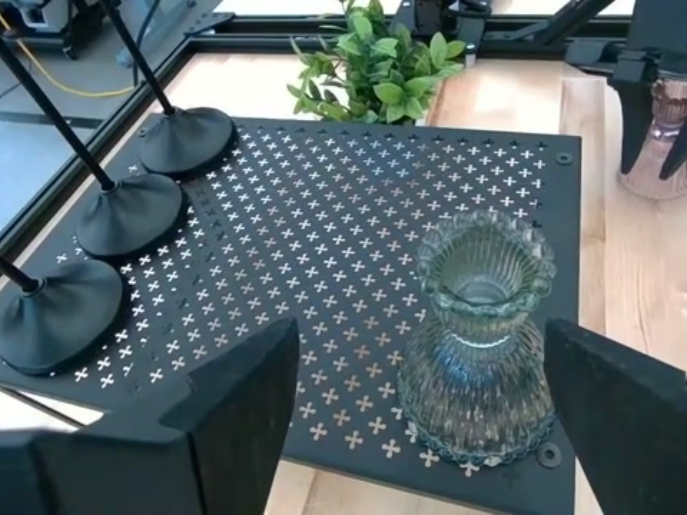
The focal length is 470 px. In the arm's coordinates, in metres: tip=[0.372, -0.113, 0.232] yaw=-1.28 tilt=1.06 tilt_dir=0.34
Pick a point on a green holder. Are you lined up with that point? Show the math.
Green holder: at (477, 336)
Going straight down, the gripper lands at: (429, 471)
Offset right in the picture ≈ 0.016 m
Offset up in the picture ≈ 0.019 m
Picture right, in the arm's axes = (cos(yaw), sin(yaw)) = (cos(-1.28), sin(-1.28)) = (0.287, -0.958)
Picture up, in the arm's axes = (-sin(yaw), cos(yaw)) = (0.958, 0.287)
Move = offset right * picture right + offset up * picture up = 0.016 * (0.287, -0.958) + 0.019 * (0.958, 0.287) = (0.023, -0.010) m
Goal = tip + move = (0.372, -0.113) + (0.023, -0.010) = (0.395, -0.123) m
Distance to move = sqrt(0.023^2 + (-0.010)^2) = 0.025 m
Lined up (within 0.02 m)? 0.025 >= 0.02, so no
